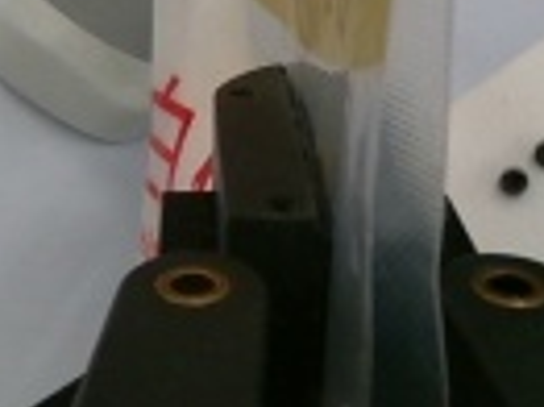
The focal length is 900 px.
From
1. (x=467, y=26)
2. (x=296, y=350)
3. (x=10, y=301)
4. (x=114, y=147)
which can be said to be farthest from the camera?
(x=467, y=26)

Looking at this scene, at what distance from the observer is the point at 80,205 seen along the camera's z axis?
29.3 cm

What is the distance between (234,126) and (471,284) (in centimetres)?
3.5

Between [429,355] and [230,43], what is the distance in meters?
0.090

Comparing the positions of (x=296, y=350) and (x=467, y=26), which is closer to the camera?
(x=296, y=350)

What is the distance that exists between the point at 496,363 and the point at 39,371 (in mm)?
226

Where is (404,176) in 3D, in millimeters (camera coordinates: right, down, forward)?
(11, -2, 74)

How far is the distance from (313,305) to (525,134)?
0.073 m

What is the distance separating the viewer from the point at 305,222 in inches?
3.34

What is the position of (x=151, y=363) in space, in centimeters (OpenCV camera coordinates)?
(-0.9, 1.2, 6.7)

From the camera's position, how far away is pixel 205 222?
0.097 meters

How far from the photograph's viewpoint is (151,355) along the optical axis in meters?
0.068

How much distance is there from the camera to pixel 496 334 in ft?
0.235

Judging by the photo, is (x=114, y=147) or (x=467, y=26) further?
(x=467, y=26)

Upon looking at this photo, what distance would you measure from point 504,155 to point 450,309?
0.255 ft

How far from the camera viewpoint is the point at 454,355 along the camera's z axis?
0.239 ft

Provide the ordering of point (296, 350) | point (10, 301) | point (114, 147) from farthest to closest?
point (114, 147) > point (10, 301) > point (296, 350)

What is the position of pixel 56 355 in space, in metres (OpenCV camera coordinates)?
(-0.067, 0.046, 0.277)

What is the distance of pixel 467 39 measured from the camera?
0.380 metres

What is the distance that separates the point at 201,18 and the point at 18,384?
0.157m

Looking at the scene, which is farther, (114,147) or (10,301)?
(114,147)

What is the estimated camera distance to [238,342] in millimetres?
70

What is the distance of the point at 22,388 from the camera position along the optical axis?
10.65 inches
